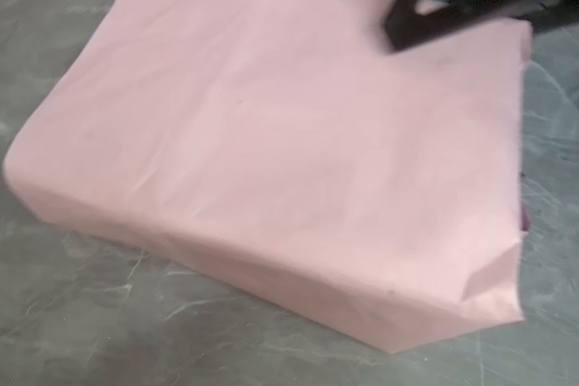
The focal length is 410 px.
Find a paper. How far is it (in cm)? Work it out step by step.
Location: (265, 142)
Endpoints: (44, 100), (520, 200)
Span in pixels = sqrt((520 - 44)^2 + (200 - 100)^2) = 486 px
Physical span: about 20.7 cm
Distance from the camera = focal length * physical span / span in pixels = 410 * 20.7 / 486 = 17.5 cm
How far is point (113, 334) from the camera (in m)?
0.226
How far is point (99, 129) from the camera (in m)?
0.183
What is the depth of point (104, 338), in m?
0.226
